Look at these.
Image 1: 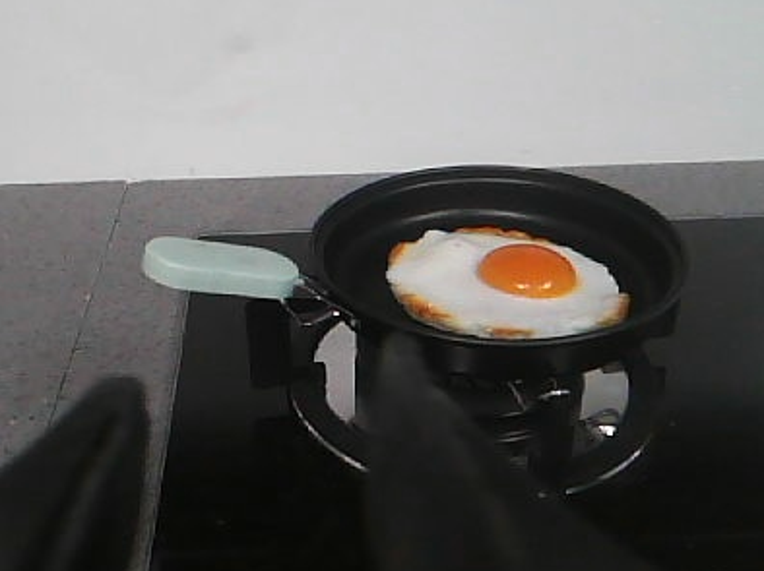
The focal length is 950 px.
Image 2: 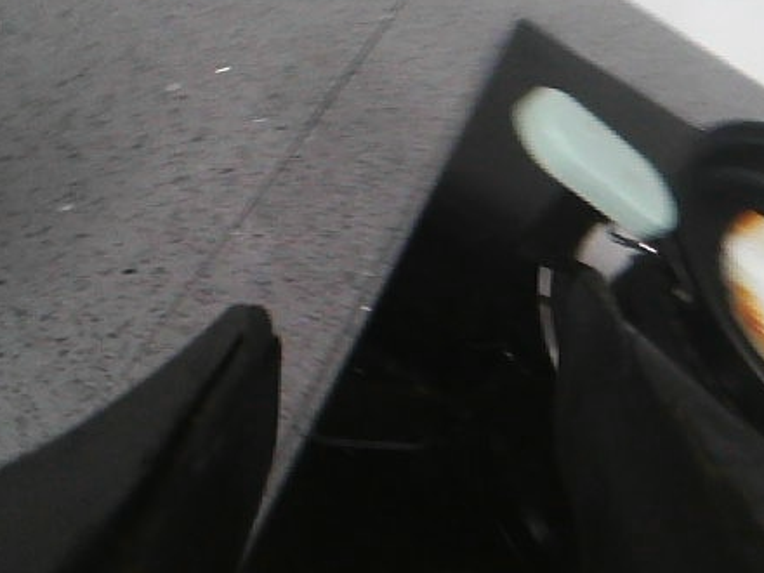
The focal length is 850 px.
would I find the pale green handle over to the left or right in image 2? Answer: right
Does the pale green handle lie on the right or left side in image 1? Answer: left
